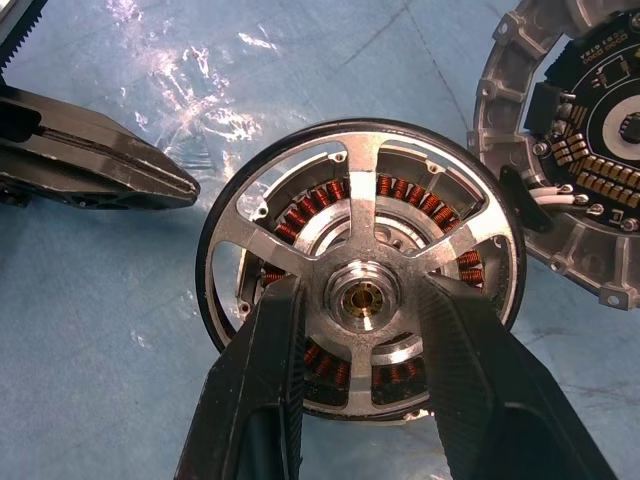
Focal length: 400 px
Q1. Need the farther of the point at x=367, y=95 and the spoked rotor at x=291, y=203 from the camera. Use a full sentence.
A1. Of the point at x=367, y=95 and the spoked rotor at x=291, y=203, the one with the larger depth is the point at x=367, y=95.

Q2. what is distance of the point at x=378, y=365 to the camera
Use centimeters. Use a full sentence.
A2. The point at x=378, y=365 has a depth from the camera of 10.7 cm.

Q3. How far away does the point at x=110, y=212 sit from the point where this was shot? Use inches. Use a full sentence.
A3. The point at x=110, y=212 is at a depth of 6.9 in.

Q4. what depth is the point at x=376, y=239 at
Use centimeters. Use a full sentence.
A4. From the viewpoint of this photo, the point at x=376, y=239 is 9.8 cm away.

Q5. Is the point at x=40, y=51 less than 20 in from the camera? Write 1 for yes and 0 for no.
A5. 1

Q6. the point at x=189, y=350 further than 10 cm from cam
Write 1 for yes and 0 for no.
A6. 1

